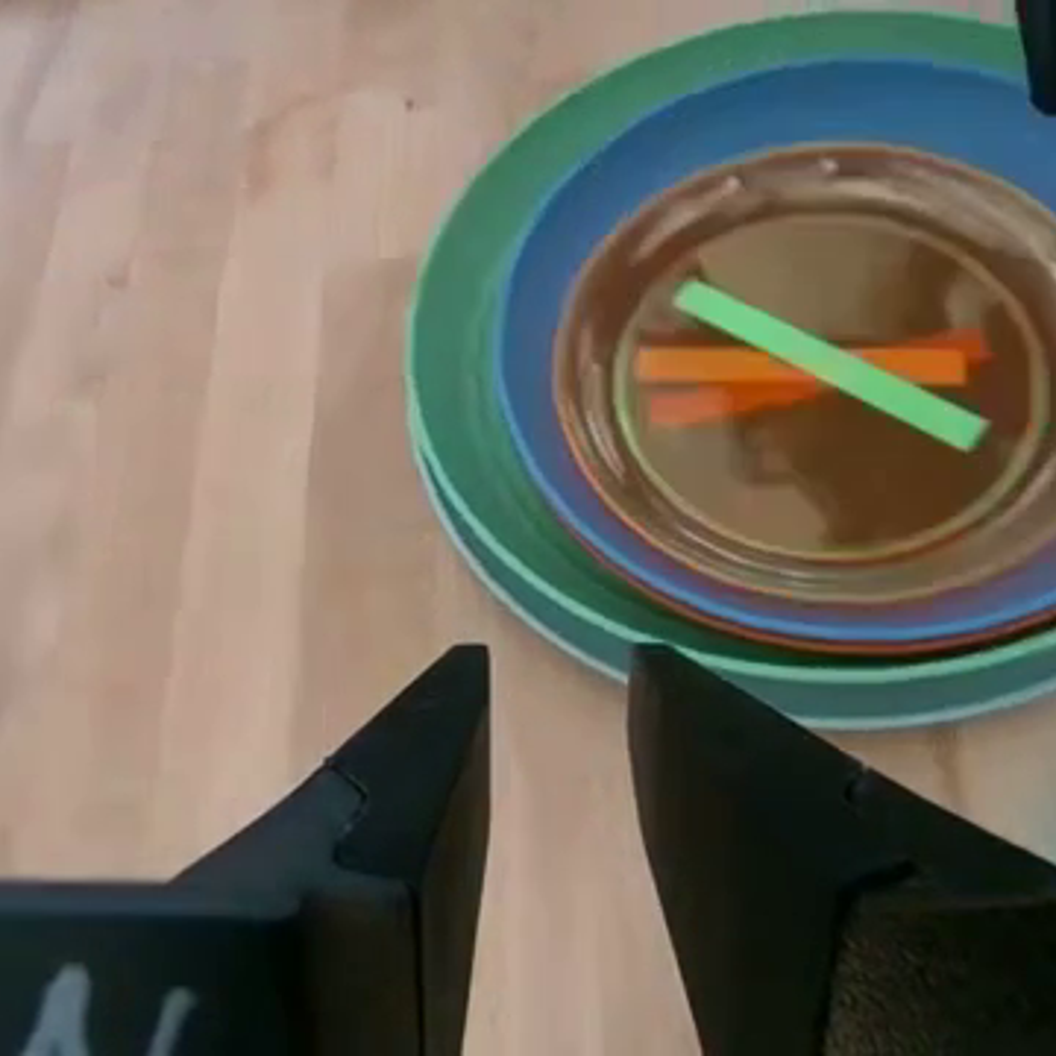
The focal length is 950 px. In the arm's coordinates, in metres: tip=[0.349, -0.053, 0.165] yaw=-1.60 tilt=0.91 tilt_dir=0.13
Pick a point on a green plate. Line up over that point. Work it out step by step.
Green plate: pixel (459, 435)
Where the gripper would land: (639, 919)
Error right in the picture ≈ -0.040 m
Error up in the picture ≈ 0.137 m
Picture right, in the arm's axes = (cos(yaw), sin(yaw)) = (cos(-1.60), sin(-1.60)) = (-0.029, -1.000)
Picture up, in the arm's axes = (-sin(yaw), cos(yaw)) = (1.000, -0.029)
Move = error right × picture right + error up × picture up = -0.040 × (-0.029, -1.000) + 0.137 × (1.000, -0.029) = (0.138, 0.036) m
New position = tip + move = (0.349, -0.053) + (0.138, 0.036) = (0.487, -0.017) m
Distance to move = √(0.138² + 0.036²) = 0.143 m
Lined up already (within 0.02 m)? 0.143 ≥ 0.02, so no
